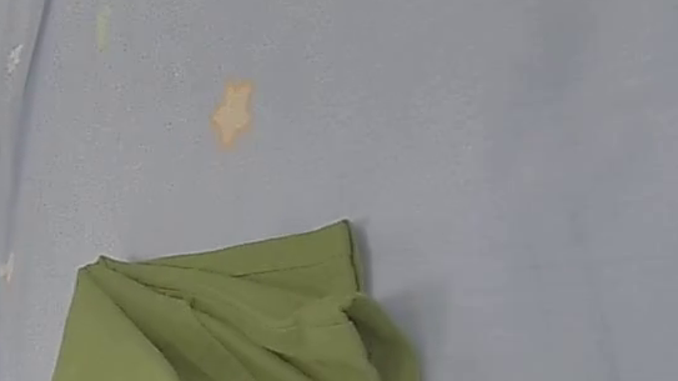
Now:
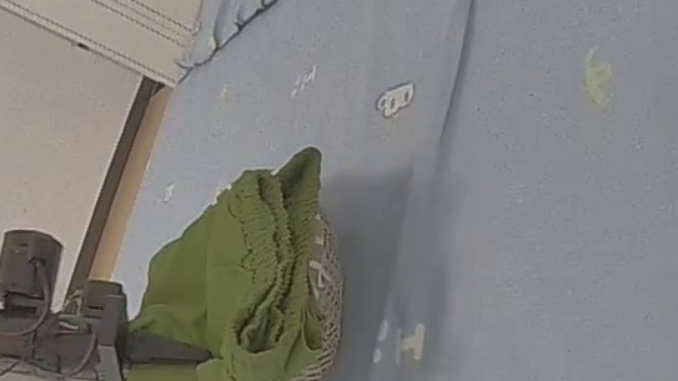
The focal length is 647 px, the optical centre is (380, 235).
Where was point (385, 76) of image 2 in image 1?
[11, 38]
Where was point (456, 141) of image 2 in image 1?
[35, 92]
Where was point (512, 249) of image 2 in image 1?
[51, 179]
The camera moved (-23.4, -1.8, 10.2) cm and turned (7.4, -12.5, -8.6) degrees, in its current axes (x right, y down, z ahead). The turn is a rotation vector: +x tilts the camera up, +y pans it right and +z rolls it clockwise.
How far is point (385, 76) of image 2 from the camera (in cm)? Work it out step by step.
Same point in image 1: (11, 38)
Lens distortion: too large to triangulate
Depth by eye: about 64.2 cm
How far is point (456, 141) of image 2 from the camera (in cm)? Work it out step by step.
Same point in image 1: (35, 92)
Lens distortion: too large to triangulate
Depth by eye: about 51.4 cm
